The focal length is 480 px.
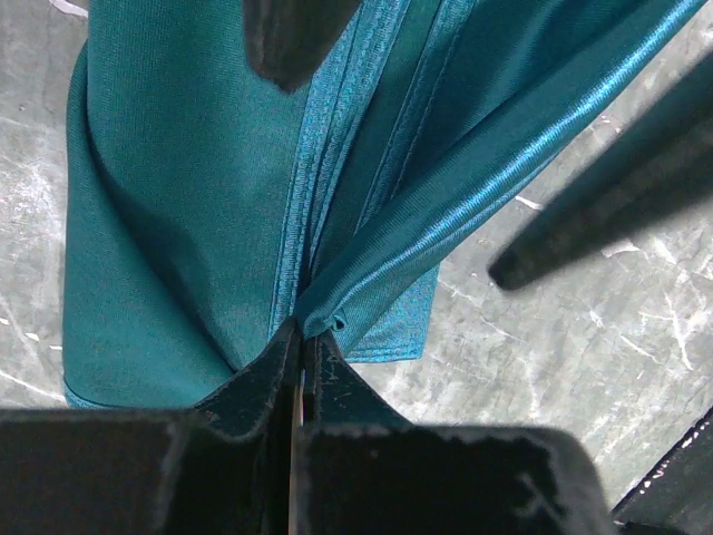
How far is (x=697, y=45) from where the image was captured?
0.160 metres

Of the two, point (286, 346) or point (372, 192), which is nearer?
point (286, 346)

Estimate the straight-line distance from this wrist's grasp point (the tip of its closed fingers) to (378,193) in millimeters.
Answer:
48

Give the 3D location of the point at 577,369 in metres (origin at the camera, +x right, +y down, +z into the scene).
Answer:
(0.098, 0.045, 0.219)

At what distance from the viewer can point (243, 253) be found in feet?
0.523

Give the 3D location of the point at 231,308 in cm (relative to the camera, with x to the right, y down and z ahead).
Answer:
(-4.4, 1.4, 16.5)

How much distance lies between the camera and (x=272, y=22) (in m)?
0.065

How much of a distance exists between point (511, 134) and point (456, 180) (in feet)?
0.061

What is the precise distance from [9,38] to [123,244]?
0.203 ft

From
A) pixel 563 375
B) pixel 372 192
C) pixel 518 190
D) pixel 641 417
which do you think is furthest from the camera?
pixel 641 417

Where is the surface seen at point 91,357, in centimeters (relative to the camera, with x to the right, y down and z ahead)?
(-9.0, 3.0, 15.7)

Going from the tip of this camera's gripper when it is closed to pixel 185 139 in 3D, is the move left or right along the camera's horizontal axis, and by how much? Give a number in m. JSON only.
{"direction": "left", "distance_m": 0.036}

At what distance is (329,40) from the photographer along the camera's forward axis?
0.079m

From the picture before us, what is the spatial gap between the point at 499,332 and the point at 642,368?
0.079 meters

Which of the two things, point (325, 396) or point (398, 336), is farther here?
point (398, 336)

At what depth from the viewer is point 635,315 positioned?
8.27 inches

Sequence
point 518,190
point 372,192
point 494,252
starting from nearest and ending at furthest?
point 518,190, point 372,192, point 494,252

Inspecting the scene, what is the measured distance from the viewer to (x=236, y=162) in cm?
14.7

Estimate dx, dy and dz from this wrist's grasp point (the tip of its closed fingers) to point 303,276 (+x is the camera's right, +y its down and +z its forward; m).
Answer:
(-0.003, -0.015, 0.014)

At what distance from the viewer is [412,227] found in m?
0.133

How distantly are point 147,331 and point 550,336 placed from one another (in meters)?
0.159

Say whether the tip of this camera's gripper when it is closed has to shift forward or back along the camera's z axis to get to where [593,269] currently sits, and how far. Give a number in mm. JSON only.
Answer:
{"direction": "forward", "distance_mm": 46}

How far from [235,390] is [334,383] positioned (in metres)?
0.019

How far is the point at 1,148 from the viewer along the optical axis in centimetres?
13.3

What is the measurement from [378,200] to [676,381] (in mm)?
181

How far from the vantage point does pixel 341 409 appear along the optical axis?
7.9cm

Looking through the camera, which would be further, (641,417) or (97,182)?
(641,417)
